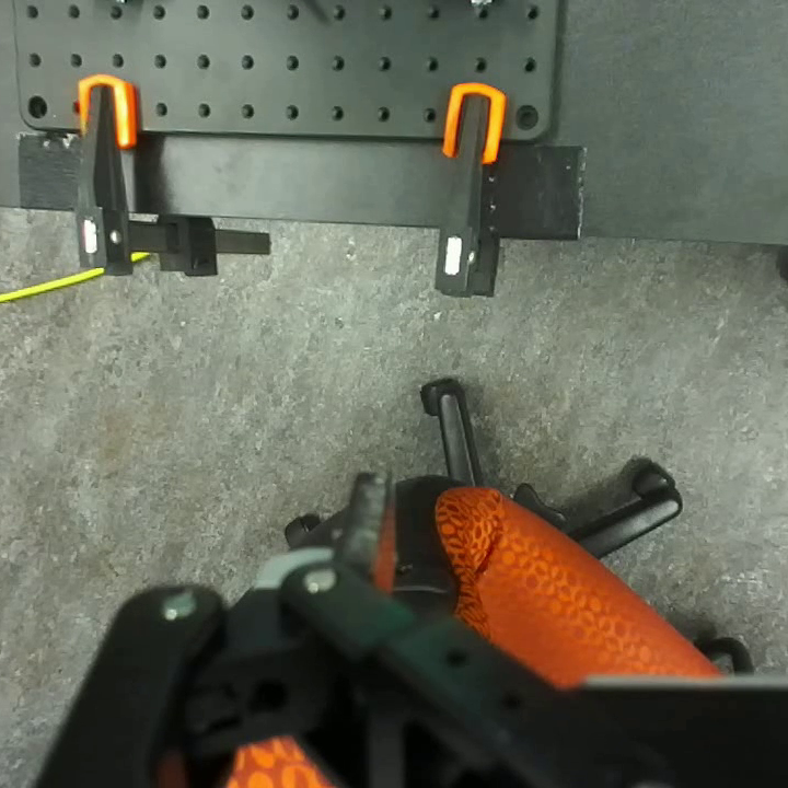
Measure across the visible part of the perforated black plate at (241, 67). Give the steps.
Actual size ≈ 30.6 cm
Opposite edges: (19, 70), (554, 70)
Size in the image = 554 - 19 = 535 px
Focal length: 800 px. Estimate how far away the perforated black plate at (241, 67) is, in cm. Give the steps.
Depth = focal length · actual size / size in the image = 800 · 30.6 / 535 = 45.8 cm
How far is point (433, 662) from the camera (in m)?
0.090
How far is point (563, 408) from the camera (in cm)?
120.4
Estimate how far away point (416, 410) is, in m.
1.250
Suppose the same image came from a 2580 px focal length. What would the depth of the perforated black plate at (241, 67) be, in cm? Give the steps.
Depth = focal length · actual size / size in the image = 2580 · 30.6 / 535 = 147.6 cm
